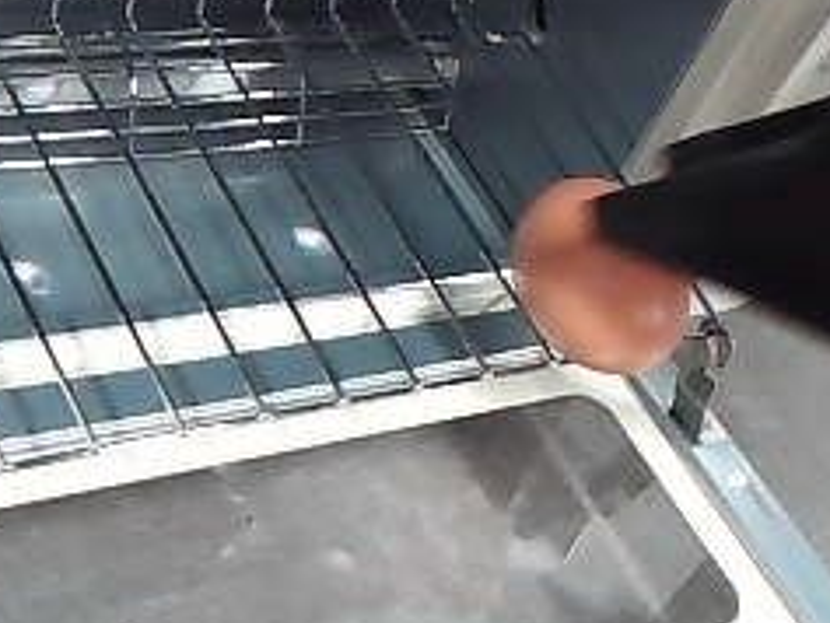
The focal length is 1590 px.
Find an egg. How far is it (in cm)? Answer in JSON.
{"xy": [607, 306], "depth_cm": 40.8}
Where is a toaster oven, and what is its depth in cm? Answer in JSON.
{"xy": [61, 106], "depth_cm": 51.9}
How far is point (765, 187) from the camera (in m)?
0.37
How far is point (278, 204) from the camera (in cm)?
52.2
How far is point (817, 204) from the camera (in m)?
0.36
